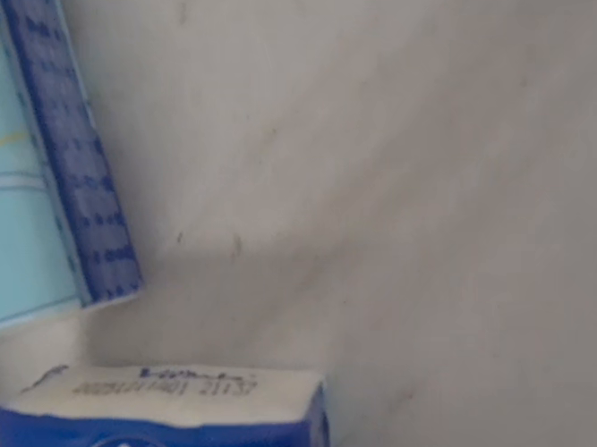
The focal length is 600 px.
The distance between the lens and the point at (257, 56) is 0.105 meters.
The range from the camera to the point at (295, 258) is 0.104 meters.
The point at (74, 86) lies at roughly 0.105 meters from the camera.
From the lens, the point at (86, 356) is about 0.116 meters away.
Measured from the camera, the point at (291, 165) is 0.104 meters away.
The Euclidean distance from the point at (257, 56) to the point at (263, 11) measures 0.007 meters.
